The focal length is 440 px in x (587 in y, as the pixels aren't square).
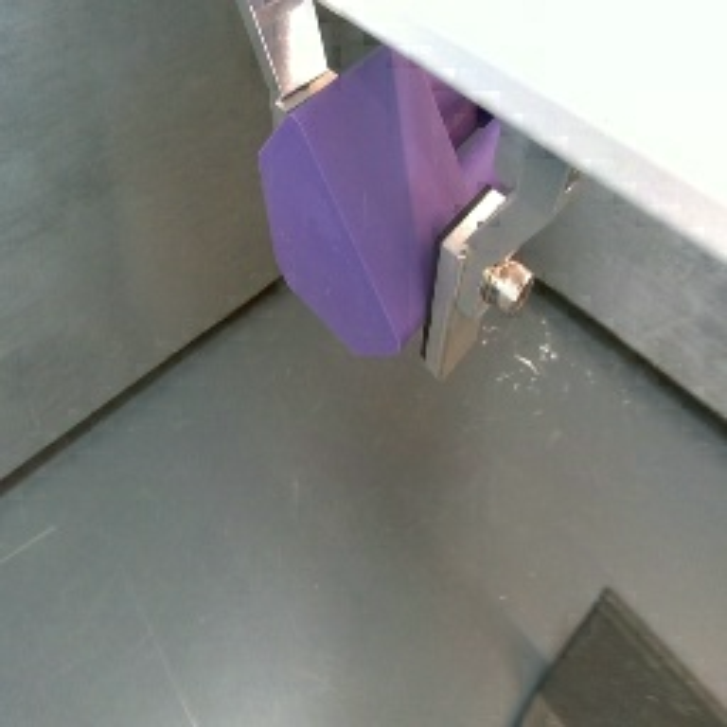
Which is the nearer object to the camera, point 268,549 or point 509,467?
point 268,549

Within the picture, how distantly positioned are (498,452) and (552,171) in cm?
15.4

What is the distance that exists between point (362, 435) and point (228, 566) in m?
0.079

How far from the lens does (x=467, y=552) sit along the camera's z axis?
7.86 inches

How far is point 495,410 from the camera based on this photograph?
0.237 metres

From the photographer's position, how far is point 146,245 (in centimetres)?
23.4

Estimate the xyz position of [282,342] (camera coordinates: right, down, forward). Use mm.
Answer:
(-42, -9, 258)

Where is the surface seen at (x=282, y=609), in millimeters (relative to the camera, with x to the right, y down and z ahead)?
(-31, 78, 187)

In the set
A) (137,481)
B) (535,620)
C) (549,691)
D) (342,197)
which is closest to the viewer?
(342,197)

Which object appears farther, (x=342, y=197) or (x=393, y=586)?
(x=393, y=586)

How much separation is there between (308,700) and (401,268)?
13.2 cm

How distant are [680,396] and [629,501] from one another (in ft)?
0.218

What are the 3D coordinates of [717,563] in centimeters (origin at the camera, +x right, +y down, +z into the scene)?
(16.3, 6.8, 19.8)

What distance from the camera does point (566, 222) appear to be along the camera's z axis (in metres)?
0.265

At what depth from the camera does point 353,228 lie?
11.6 cm

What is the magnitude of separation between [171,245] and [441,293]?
177mm

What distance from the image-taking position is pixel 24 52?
205 mm

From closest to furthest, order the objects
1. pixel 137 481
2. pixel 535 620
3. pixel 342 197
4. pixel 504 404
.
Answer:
pixel 342 197
pixel 535 620
pixel 137 481
pixel 504 404

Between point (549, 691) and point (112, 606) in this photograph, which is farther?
point (112, 606)

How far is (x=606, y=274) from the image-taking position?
25.3 centimetres

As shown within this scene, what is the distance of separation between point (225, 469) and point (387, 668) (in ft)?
0.334

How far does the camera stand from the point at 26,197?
207 millimetres

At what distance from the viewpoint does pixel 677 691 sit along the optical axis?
0.143 meters
